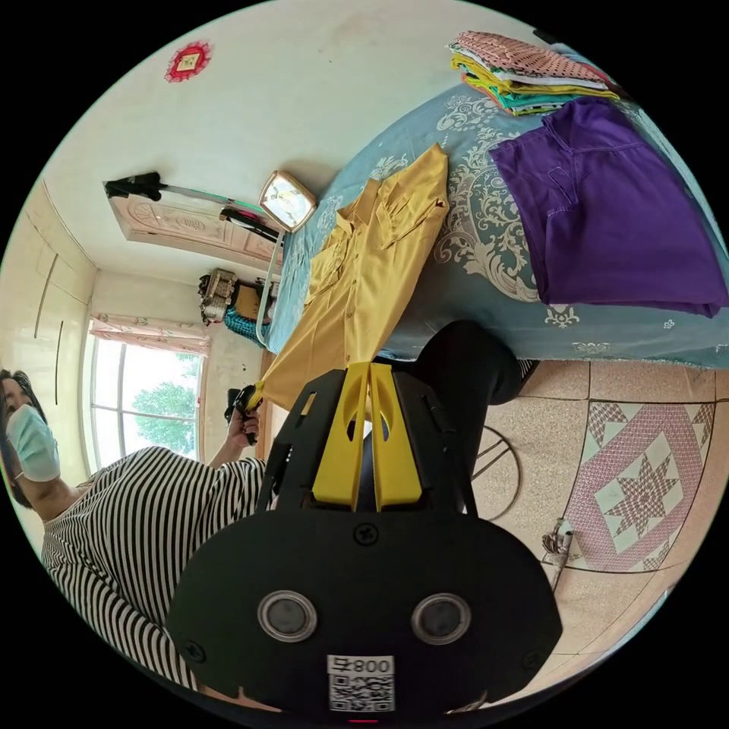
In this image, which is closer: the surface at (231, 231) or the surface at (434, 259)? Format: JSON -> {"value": "surface at (434, 259)"}
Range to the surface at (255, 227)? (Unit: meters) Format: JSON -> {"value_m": 1.25}
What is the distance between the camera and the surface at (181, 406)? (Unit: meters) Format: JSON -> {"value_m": 2.45}
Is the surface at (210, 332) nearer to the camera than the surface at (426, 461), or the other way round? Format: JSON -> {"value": "surface at (426, 461)"}
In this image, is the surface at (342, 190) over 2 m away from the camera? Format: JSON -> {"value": false}
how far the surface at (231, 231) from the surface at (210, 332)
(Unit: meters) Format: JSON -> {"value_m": 1.76}
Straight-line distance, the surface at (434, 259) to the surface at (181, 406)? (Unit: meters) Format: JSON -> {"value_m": 3.66}
